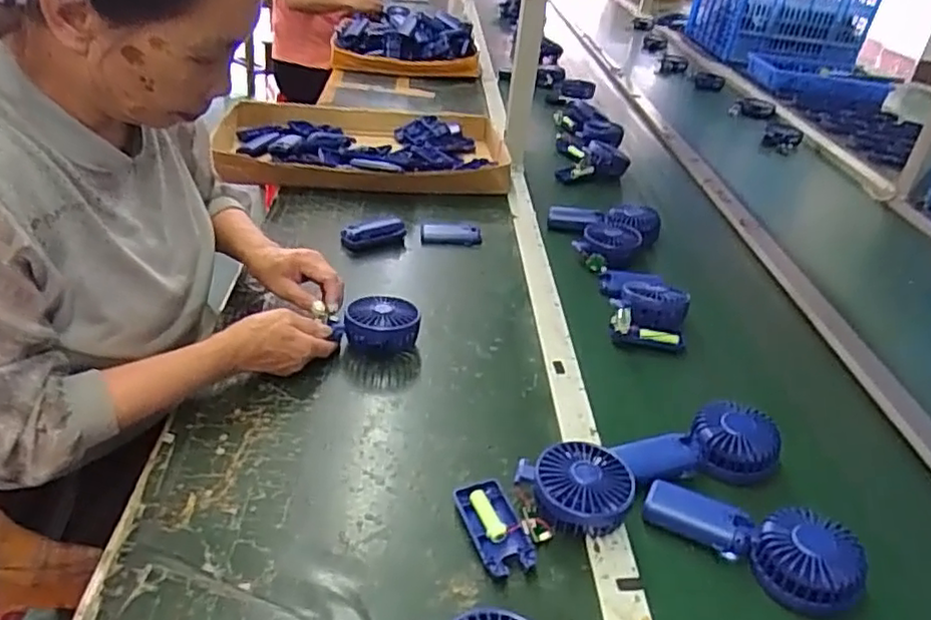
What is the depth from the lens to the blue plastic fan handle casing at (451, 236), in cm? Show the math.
Edge pixels: (420, 233), (482, 236)
Real size across the view ≈ 9.8 cm
Apparent size = √((482 - 420)² + (236 - 233)²) = 62 px
Focal length ≈ 680 px
Depth = focal length × real size / apparent size = 680 × 9.8 / 62 = 107.5 cm
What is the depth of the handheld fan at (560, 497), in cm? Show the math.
Edge pixels: (471, 544), (631, 470)
Real size across the view ≈ 15.8 cm
Apparent size = √((631 - 471)² + (544 - 470)²) = 176 px
Depth = focal length × real size / apparent size = 680 × 15.8 / 176 = 61.0 cm
